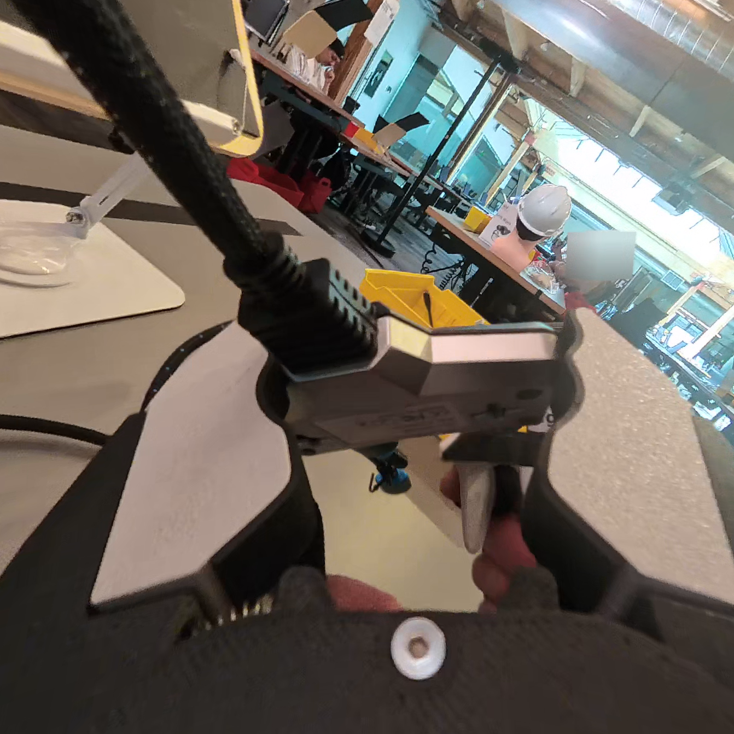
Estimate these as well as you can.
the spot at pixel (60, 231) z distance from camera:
44 centimetres
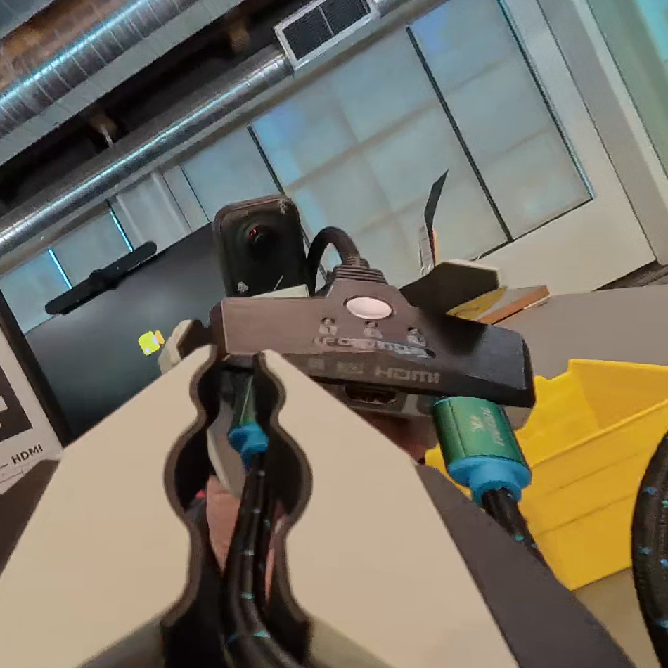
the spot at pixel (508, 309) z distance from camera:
191 centimetres
